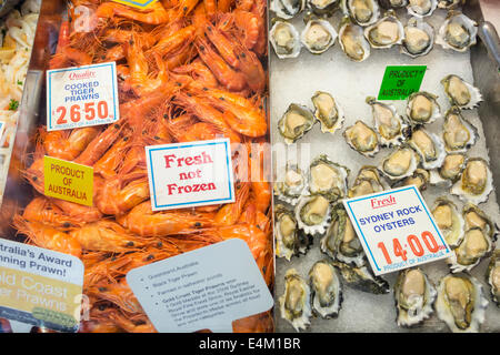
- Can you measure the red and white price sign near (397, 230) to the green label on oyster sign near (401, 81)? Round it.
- 24 cm
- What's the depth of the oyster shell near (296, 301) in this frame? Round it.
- 76 cm
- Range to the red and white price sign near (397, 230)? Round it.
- 75 cm
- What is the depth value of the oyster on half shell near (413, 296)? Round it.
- 76 cm
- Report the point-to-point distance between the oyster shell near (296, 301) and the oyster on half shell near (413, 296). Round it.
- 15 cm
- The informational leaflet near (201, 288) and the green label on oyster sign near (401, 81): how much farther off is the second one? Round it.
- 20 cm
